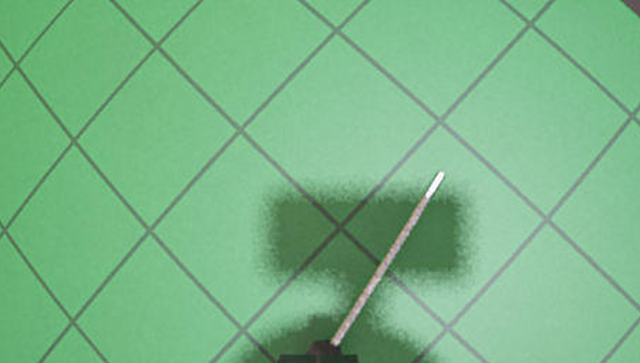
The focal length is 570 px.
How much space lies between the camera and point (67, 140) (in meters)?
0.23

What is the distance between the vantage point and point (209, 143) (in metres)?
0.21

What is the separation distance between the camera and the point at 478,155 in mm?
198

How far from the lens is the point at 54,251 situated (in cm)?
22.0

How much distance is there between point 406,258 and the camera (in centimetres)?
19.8

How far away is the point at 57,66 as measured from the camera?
0.23m

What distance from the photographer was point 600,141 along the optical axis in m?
0.19
